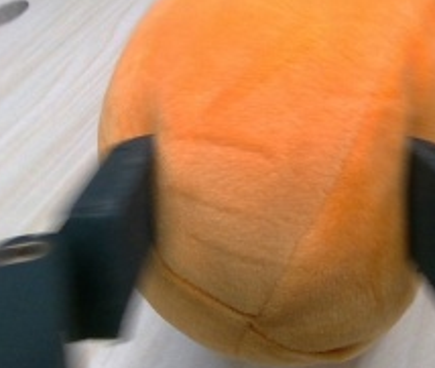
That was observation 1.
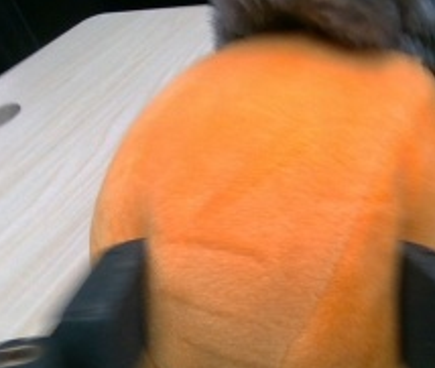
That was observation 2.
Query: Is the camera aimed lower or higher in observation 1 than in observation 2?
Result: lower
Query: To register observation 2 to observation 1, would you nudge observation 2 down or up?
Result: up
